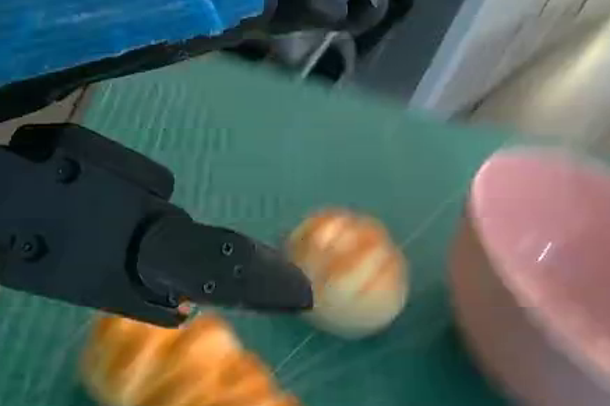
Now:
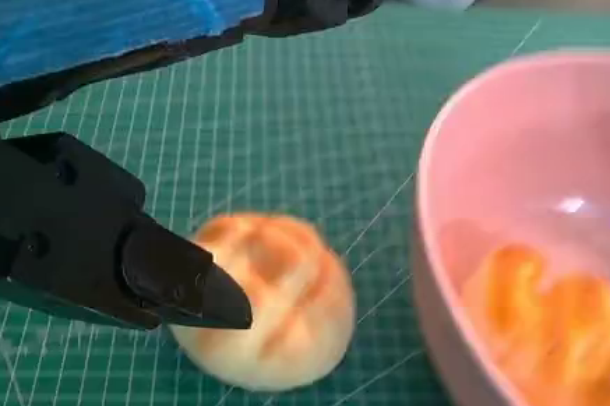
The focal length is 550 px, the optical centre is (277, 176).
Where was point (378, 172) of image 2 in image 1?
[401, 218]
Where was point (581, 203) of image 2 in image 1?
[542, 252]
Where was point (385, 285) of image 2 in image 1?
[410, 289]
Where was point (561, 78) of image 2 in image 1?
[539, 165]
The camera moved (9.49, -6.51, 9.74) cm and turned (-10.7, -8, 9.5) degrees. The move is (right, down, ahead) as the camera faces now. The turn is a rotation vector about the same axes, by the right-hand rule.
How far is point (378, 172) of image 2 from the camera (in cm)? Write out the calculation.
Match in image 1: (401, 218)
Lens distortion: small
Without the rotation = (401, 218) rotated by (10.7, 8, -9.5) degrees = (483, 86)
Disparity in x = 483 - 378 = 105 px
Pixels from centre = 483 - 277 = 206 px
Depth = (focal length * move right - pixels from centre * move ahead) / disparity = (550 * 9.49 - 206 * 9.74) / 105 = (5219.5 - 2006.44) / 105 = 3213.06 / 105 = 30.6 cm
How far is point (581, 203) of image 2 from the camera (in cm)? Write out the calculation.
Match in image 1: (542, 252)
Lens distortion: small
Without the rotation = (542, 252) rotated by (10.7, 8, -9.5) degrees = (645, 96)
Disparity in y = 96 - 203 = -107 px
Pixels from centre = 96 - 176 = -80 px
Depth = (focal length * move down - pixels from centre * move ahead) / disparity = (550 * (-6.51) - (-80) * 9.74) / (-107) = (-3580.5 - (-779.2)) / (-107) = -2801.3 / (-107) = 26.2 cm
